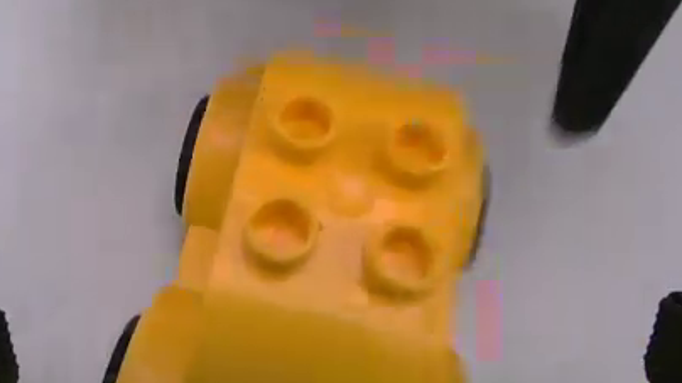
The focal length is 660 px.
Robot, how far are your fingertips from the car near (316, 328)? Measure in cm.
Approximately 1.0 cm
